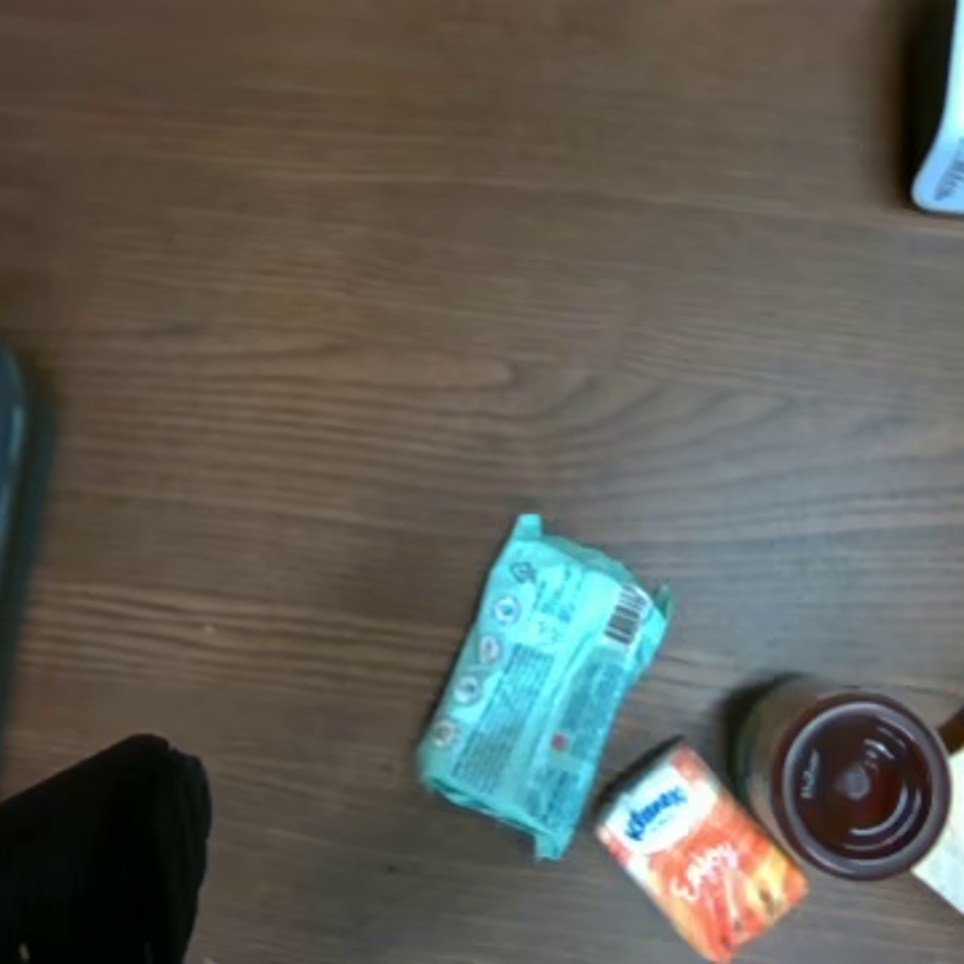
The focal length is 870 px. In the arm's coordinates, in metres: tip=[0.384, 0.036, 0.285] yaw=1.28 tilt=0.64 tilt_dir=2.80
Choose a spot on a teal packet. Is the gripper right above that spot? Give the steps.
Teal packet: at (569, 627)
Where the gripper would land: (579, 684)
Gap right in the picture ~ -0.005 m
Gap up in the picture ~ 0.023 m
Picture right, in the arm's axes = (cos(yaw), sin(yaw)) = (cos(1.28), sin(1.28)) = (0.287, 0.958)
Picture up, in the arm's axes = (-sin(yaw), cos(yaw)) = (-0.958, 0.287)
Move = gap right * picture right + gap up * picture up = -0.005 * (0.287, 0.958) + 0.023 * (-0.958, 0.287) = (-0.023, 0.002) m
New position = tip + move = (0.384, 0.036) + (-0.023, 0.002) = (0.361, 0.038) m
Distance to move = sqrt((-0.023)**2 + 0.002**2) = 0.023 m
Lined up (within 0.02 m)? 0.023 >= 0.02, so no
